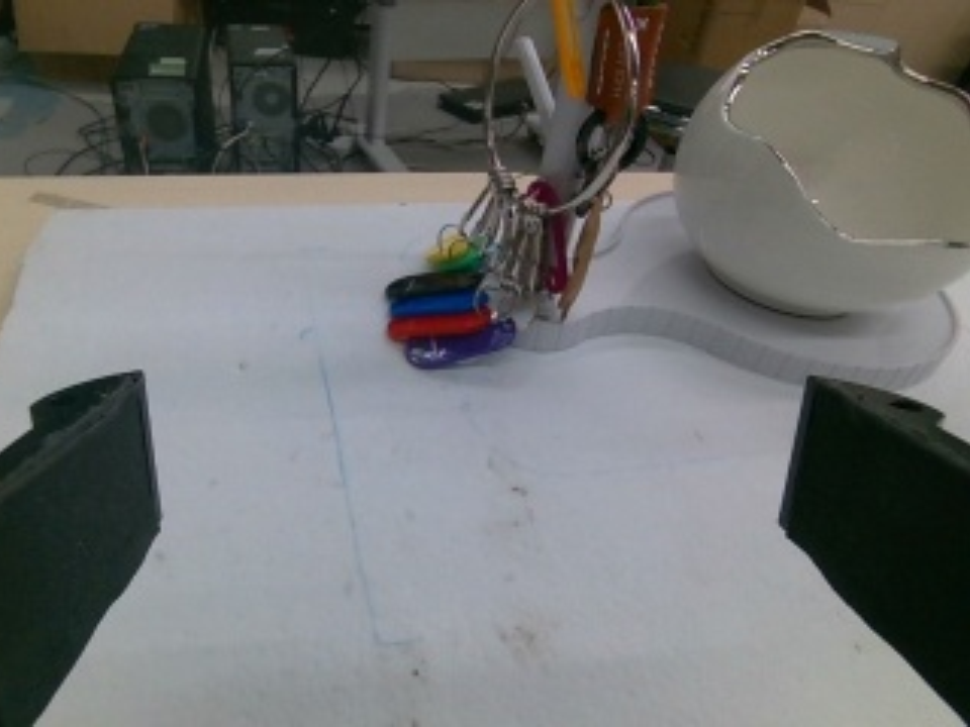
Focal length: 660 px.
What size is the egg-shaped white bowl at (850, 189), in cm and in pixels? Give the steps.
True span ≈ 12.5 cm
Opposite edges: (707, 97), (965, 269)
Span in pixels = √((965 − 707)² + (269 − 97)²) = 310 px
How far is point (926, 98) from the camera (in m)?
0.307
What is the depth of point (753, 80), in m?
0.303
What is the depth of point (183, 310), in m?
0.298
